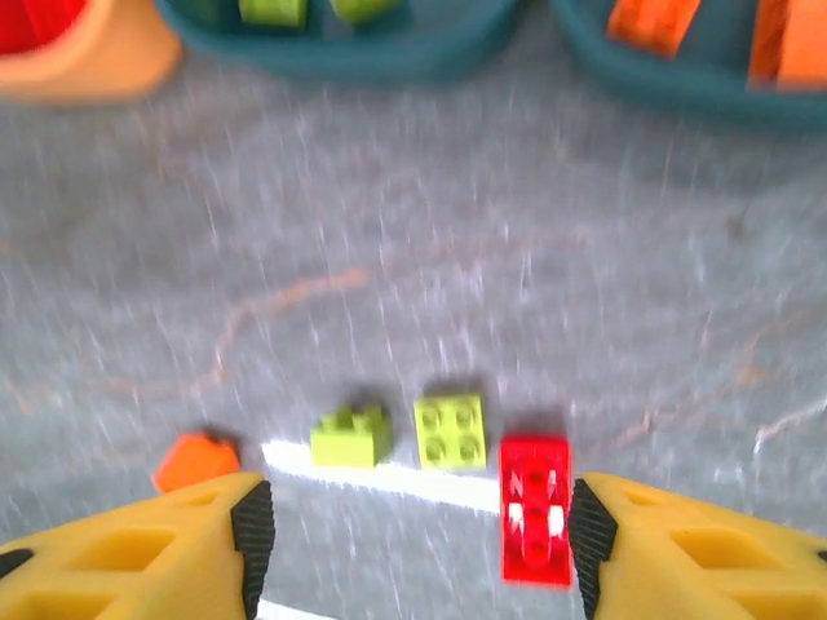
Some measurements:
If x-coordinates increased from the right edge toward the left edge, would the green brick near [449, 420] have a higher x-coordinate than the orange lego near [197, 459]?
A: no
B: yes
A: no
Sliding the orange lego near [197, 459] straight sideways out of the frame, which way is the longer trip, left or right?
A: right
B: left
A: right
